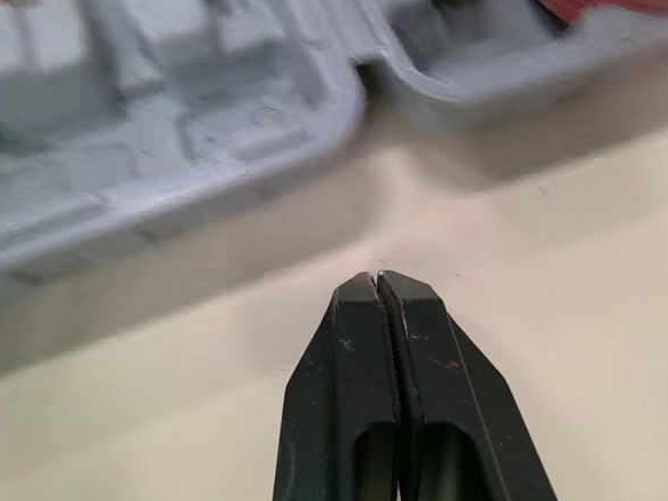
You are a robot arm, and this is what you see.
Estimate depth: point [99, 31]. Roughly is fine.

11 cm

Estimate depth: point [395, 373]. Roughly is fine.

7 cm

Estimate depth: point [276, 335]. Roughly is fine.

10 cm

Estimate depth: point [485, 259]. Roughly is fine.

10 cm

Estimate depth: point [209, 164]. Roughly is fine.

9 cm

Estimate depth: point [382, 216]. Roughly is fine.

11 cm

